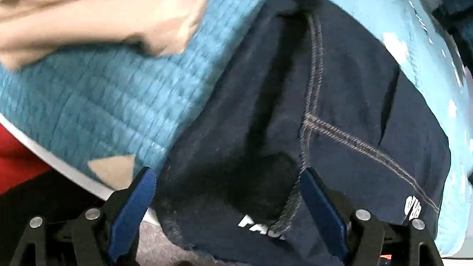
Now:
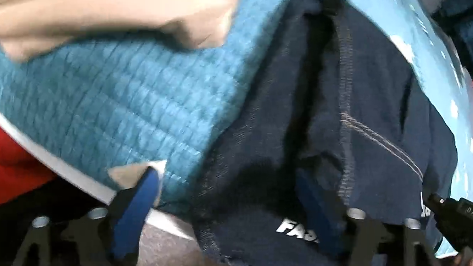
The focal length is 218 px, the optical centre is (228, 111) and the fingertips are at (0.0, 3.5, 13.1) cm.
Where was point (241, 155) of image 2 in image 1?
[201, 152]
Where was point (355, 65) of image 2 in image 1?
[327, 65]
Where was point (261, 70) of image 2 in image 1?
[226, 73]
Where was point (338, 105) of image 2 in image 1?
[304, 106]
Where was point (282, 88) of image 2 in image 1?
[246, 89]
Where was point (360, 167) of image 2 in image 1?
[322, 168]
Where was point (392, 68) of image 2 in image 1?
[375, 68]
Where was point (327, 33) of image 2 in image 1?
[301, 33]
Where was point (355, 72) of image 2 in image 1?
[326, 72]
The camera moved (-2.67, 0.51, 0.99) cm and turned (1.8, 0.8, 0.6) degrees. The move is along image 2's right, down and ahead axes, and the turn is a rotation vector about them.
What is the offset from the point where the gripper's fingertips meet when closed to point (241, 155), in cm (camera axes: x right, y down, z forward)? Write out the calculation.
In image 1: (201, 152)
Lens distortion: small
Corrected for the turn = (201, 152) rotated by (-1.8, -0.8, -0.6) degrees = (198, 160)
Parallax in x = 198 - 241 = -43 px
Pixels from centre = 198 - 228 = -30 px
Depth = (focal length × move right - pixels from centre × move ahead) / parallax = (218 × (-2.67) - (-30) × 0.99) / (-43) = (-582.06 - (-29.7)) / (-43) = -552.36 / (-43) = 12.8 cm
Right of the camera = (x - centre x) × depth / focal length = (241 - 228) × 12.8 / 218 = 0.8 cm
Down from the camera = (y - centre y) × depth / focal length = (155 - 111) × 12.8 / 218 = 2.6 cm
From the fingertips = (right, down, depth) - fingertips = (0.8, 2.6, 12.8) - (0.0, 3.5, 13.1) = (0.8, -0.9, -0.3) cm
Between the fingers? yes
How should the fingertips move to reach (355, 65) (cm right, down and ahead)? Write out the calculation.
In image 1: (327, 65)
Lens distortion: too large to triangulate
Depth ≈ 15.4 cm
Right of the camera ≈ 10.5 cm
Down from the camera ≈ -3.8 cm
From the fingertips = (right, down, depth) - fingertips = (10.5, -3.8, 15.4) - (0.0, 3.5, 13.1) = (10.5, -7.3, 2.3) cm
Between the fingers? no
